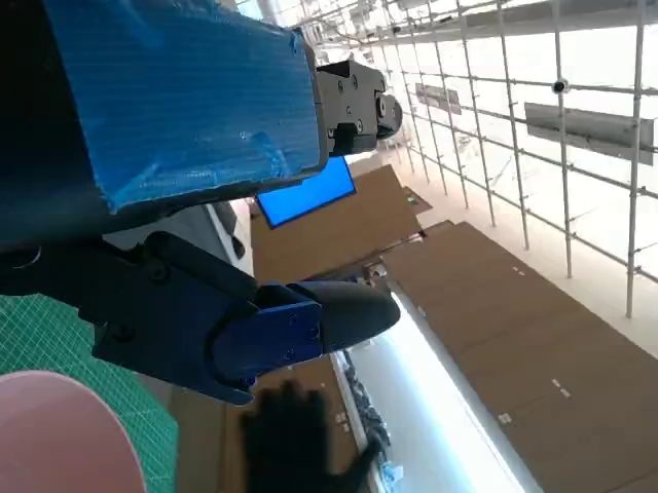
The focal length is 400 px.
Distance of pixel (460,209) from the lens? Report lengths in meters. Return JSON.
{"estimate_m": 4.36}
Pixel (356,241) is how far from the camera? Report lengths in meters. Return JSON.
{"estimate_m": 3.73}
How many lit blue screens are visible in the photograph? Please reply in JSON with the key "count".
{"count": 1}
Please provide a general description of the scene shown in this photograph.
The photograph shows a tilted view of an indoor workspace, with a dark mechanical gripper partly covered in blue tape in the foreground. A pink rounded object and a green gridded surface appear at the lower left. Large brown panels, a bright blue screen and a metal grid structure are visible in the background.
what depth is the point at pixel (57,432) at
Report lengths in meters. Return JSON.
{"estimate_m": 0.30}
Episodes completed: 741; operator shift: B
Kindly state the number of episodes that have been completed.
741 episodes
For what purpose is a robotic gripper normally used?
Grasping and holding objects
How far into the scene is pixel (380,413), counting from the camera? Report lengths in meters. Return JSON.
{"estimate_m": 2.54}
